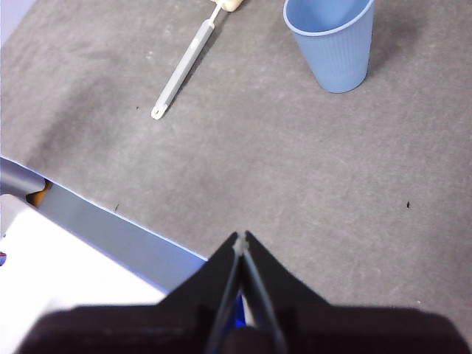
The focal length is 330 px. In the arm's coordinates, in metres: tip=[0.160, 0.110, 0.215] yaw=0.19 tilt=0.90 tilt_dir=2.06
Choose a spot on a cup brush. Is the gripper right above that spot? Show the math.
Cup brush: at (185, 66)
Where the gripper would land: (316, 302)
Error right in the image: about -0.155 m
Error up in the image: about 0.322 m
Image right, in the arm's axes = (cos(yaw), sin(yaw)) = (cos(0.19), sin(0.19)) = (0.982, 0.189)
Image up, in the arm's axes = (-sin(yaw), cos(yaw)) = (-0.189, 0.982)
Move = error right * image right + error up * image up = -0.155 * (0.982, 0.189) + 0.322 * (-0.189, 0.982) = (-0.213, 0.287) m
Goal = tip + move = (0.160, 0.110) + (-0.213, 0.287) = (-0.053, 0.397) m
Distance to move = sqrt((-0.213)^2 + 0.287^2) = 0.357 m
Lined up (within 0.02 m)? 0.357 >= 0.02, so no
